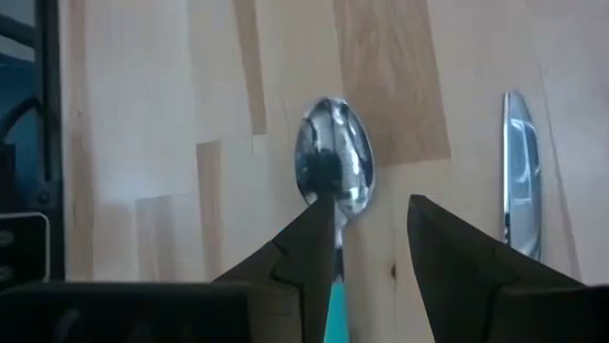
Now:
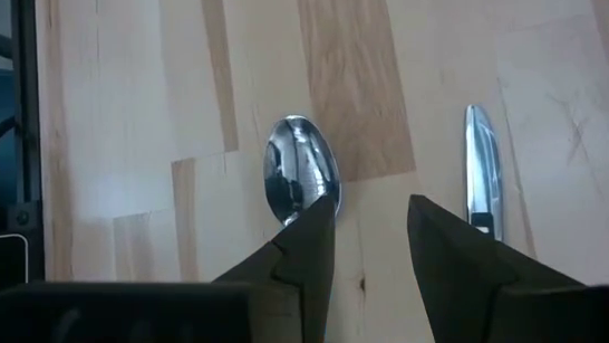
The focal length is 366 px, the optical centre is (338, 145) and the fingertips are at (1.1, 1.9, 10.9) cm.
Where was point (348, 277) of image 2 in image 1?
[379, 263]
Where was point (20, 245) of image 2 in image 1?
[41, 224]
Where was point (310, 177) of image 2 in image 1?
[347, 157]
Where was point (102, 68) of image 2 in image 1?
[125, 50]
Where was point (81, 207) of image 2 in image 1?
[103, 188]
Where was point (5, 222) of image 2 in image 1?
[25, 201]
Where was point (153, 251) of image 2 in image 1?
[176, 235]
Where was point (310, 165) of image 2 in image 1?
[347, 147]
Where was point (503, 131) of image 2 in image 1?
[542, 118]
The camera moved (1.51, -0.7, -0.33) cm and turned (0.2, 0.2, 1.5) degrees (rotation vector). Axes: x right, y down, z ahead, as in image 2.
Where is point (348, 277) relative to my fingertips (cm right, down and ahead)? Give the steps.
Same point in image 1: (379, 263)
Lens distortion: small
Without the rotation = (379, 263) rotated by (-0.2, -0.2, -1.5) degrees = (381, 263)
Disparity in x = 381 - 348 = 33 px
Pixels from centre = 381 - 338 = 43 px
Depth = (focal length * move right - pixels from centre * move ahead) / disparity = (366 * 1.51 - 43 * (-0.33)) / 33 = (552.66 - (-14.19)) / 33 = 566.85 / 33 = 17.2 cm
Right of the camera = (x - centre x) * depth / focal length = (348 - 338) * 17.2 / 366 = 0.5 cm
Down from the camera = (y - centre y) * depth / focal length = (277 - 145) * 17.2 / 366 = 6.2 cm
From the fingertips = (right, down, depth) - fingertips = (0.5, 6.2, 17.2) - (1.1, 1.9, 10.9) = (-0.6, 4.3, 6.3) cm
Would the fingertips close on that exact spot? no
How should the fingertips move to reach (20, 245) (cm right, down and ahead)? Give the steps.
Same point in image 1: (41, 224)
Lens distortion: small
Without the rotation = (41, 224) rotated by (-0.2, -0.2, -1.5) degrees = (41, 233)
Disparity in x = 41 - 20 = 21 px
Pixels from centre = 41 - 338 = -297 px
Depth = (focal length * move right - pixels from centre * move ahead) / disparity = (366 * 1.51 - (-297) * (-0.33)) / 21 = (552.66 - 98.01) / 21 = 454.65 / 21 = 21.6 cm
Right of the camera ~ -19.1 cm
Down from the camera ~ 6.0 cm
From the fingertips = (right, down, depth) - fingertips = (-19.1, 6.0, 21.6) - (1.1, 1.9, 10.9) = (-20.2, 4.1, 10.7) cm
Would the fingertips close on that exact spot? no
